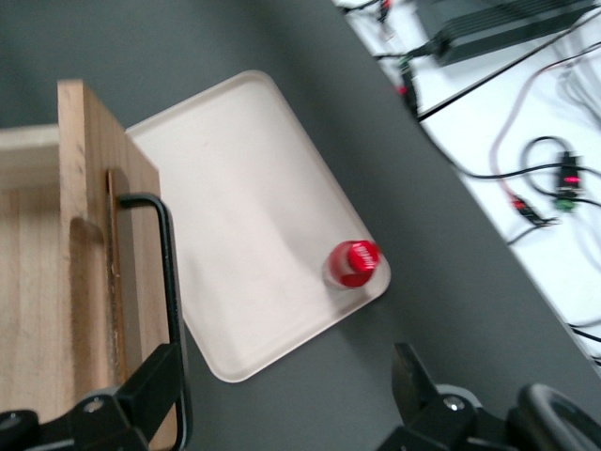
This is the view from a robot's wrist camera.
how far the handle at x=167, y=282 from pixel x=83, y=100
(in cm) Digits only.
11.2
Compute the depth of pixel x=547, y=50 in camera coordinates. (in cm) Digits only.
60.3
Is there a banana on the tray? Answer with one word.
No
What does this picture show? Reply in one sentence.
A robot gripper's black jaws reach over a grey surface holding a pale tray with a red-capped item on it, beside an open wooden drawer with a black handle, with cables and electronics in the background.
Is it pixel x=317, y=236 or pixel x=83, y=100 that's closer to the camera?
pixel x=83, y=100
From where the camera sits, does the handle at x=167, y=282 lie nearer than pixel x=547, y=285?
yes
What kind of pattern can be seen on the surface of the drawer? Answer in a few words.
Light wood grain
